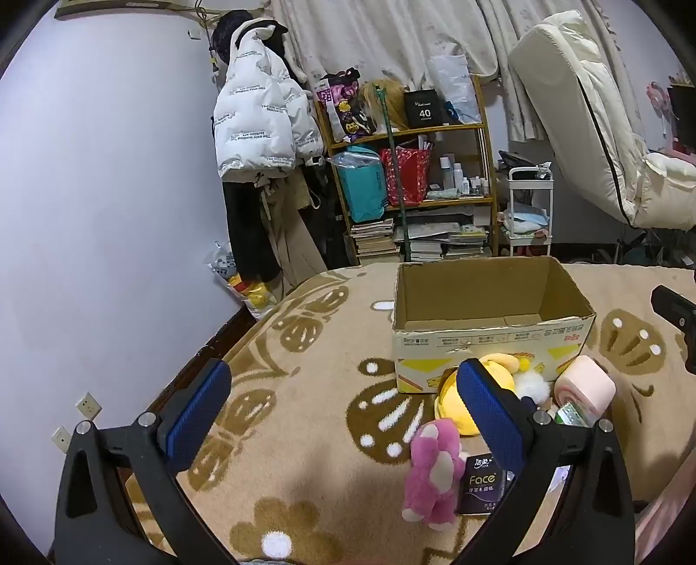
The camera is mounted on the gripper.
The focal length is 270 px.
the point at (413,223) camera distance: 1184 millimeters
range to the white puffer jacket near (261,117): 762 millimeters
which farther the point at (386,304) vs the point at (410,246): the point at (410,246)
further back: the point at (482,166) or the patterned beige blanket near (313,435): the point at (482,166)
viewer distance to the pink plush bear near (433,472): 184 millimeters
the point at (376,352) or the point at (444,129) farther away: the point at (444,129)
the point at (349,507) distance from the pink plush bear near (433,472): 99 millimeters
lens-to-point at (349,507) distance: 203 millimeters
